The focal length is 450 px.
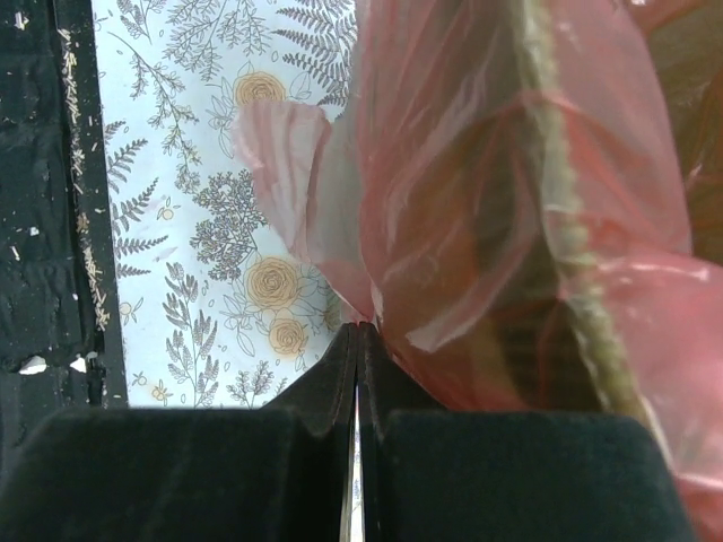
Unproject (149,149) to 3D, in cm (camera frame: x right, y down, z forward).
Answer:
(-15.5, -9.2, 32.2)

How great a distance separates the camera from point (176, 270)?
0.32 m

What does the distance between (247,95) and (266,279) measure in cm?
14.4

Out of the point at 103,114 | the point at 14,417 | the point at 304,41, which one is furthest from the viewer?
the point at 304,41

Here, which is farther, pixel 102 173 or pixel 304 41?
pixel 304 41

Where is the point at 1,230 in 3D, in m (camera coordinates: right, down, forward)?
(-0.244, -0.031, 0.297)

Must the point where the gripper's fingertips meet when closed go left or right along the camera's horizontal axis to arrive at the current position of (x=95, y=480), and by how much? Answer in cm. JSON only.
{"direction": "left", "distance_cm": 1.7}

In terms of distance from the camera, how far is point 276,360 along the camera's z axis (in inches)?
13.16

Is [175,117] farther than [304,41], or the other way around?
[304,41]

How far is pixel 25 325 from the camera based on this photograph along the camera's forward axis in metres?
0.30

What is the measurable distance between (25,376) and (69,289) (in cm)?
6.3

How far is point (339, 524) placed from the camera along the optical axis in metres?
0.07

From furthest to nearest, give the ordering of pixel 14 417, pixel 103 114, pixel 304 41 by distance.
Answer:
pixel 304 41, pixel 103 114, pixel 14 417

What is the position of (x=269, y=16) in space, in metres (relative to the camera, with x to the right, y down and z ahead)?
(-0.074, -0.208, 0.352)

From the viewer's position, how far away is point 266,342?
333 millimetres

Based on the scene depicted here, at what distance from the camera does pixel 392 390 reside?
0.09 m

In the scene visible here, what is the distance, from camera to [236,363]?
327 millimetres

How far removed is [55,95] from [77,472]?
0.38 meters

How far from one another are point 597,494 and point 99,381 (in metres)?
0.34

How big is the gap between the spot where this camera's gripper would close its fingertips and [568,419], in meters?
0.12

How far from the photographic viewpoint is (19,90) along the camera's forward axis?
1.008ft

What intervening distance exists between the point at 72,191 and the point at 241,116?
132mm

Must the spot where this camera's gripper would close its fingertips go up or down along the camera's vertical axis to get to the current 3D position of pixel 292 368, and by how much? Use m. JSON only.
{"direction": "down", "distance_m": 0.051}

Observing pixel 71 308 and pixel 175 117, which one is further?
pixel 175 117

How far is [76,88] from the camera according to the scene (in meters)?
0.32

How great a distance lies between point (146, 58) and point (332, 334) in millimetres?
250

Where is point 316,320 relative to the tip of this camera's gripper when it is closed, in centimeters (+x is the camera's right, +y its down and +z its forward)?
(-3.3, 1.5, 19.5)
